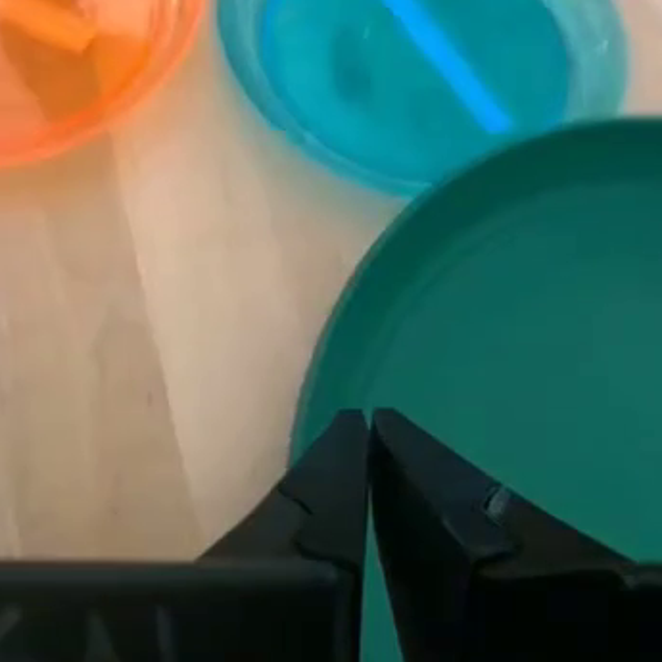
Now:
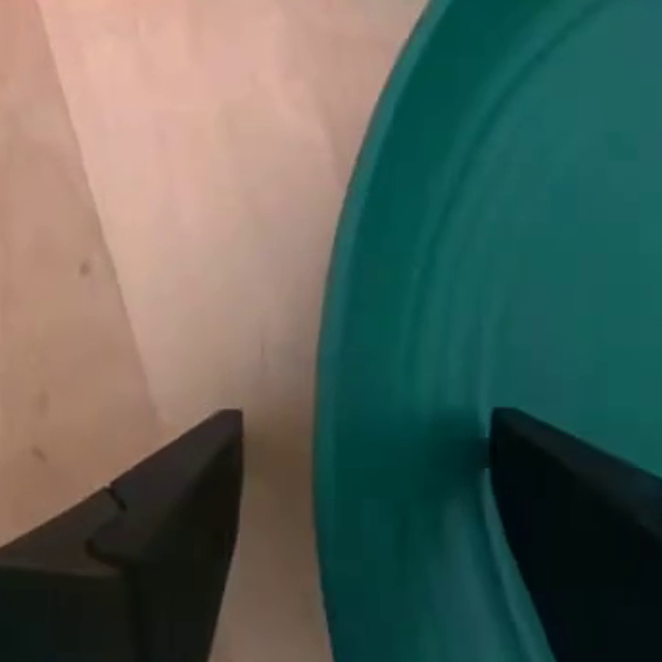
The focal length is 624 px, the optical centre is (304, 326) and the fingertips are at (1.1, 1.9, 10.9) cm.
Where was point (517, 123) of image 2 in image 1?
[415, 326]
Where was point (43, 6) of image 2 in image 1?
[134, 235]
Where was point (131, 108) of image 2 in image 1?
[184, 301]
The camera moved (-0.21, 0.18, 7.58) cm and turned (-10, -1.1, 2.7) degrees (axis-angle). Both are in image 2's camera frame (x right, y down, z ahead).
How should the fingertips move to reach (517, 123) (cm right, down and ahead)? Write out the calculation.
In image 1: (415, 326)
Lens distortion: small
Corrected for the turn = (415, 326) rotated by (10, 1.1, -2.7) degrees = (427, 210)
Disparity in x = 427 − 517 = -90 px
Pixels from centre = 427 − 304 = 123 px
Depth = (focal length × move right − pixels from centre × move ahead) / disparity = (624 × (-0.21) − 123 × 7.58) / (-90) = (-131.04 − 932.34) / (-90) = -1063.38 / (-90) = 11.8 cm
Right of the camera = (x − centre x) × depth / focal length = (517 − 304) × 11.8 / 624 = 4.0 cm
Down from the camera = (y − centre y) × depth / focal length = (123 − 326) × 11.8 / 624 = -3.8 cm
From the fingertips = (right, down, depth) − fingertips = (4.0, -3.8, 11.8) − (1.1, 1.9, 10.9) = (2.9, -5.7, 0.9) cm
Would closing now pinch that exact spot? no
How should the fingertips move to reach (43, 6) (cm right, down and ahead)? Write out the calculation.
In image 1: (134, 235)
Lens distortion: small
Corrected for the turn = (134, 235) rotated by (10, 1.1, -2.7) degrees = (133, 129)
Disparity in y = 129 − 6 = 123 px
Pixels from centre = 129 − 326 = -197 px
Depth = (focal length × move down − pixels from centre × move ahead) / disparity = (624 × 0.18 − (-197) × 7.58) / 123 = (112.32 − (-1493.26)) / 123 = 1605.58 / 123 = 13.1 cm
Right of the camera = (x − centre x) × depth / focal length = (43 − 304) × 13.1 / 624 = -5.5 cm
Down from the camera = (y − centre y) × depth / focal length = (6 − 326) × 13.1 / 624 = -6.7 cm
From the fingertips = (right, down, depth) − fingertips = (-5.5, -6.7, 13.1) − (1.1, 1.9, 10.9) = (-6.6, -8.6, 2.2) cm
Would closing now pinch that exact spot? no
